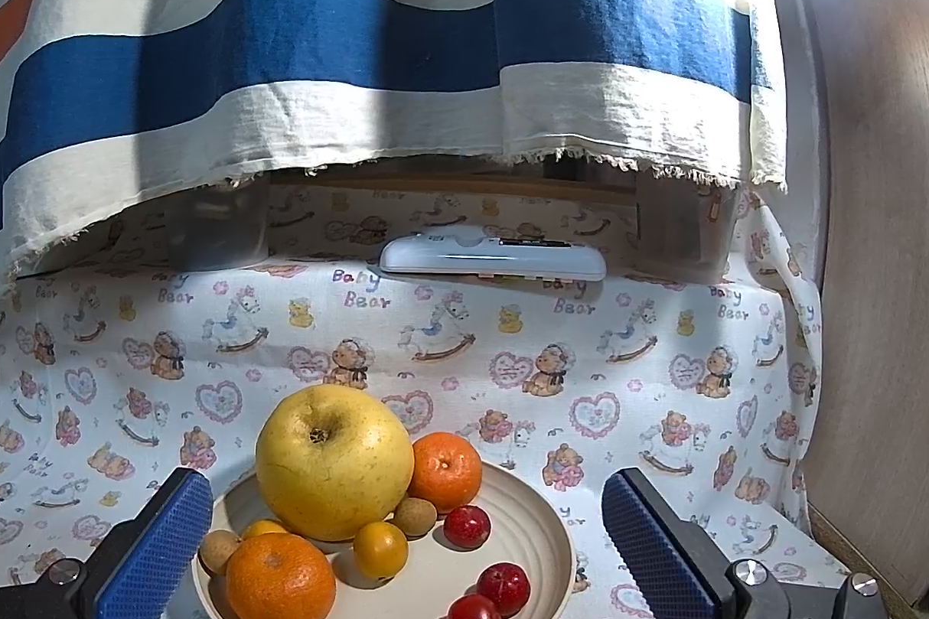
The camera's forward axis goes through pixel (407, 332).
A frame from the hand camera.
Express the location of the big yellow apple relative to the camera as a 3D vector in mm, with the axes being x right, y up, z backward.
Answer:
-36, -58, -220
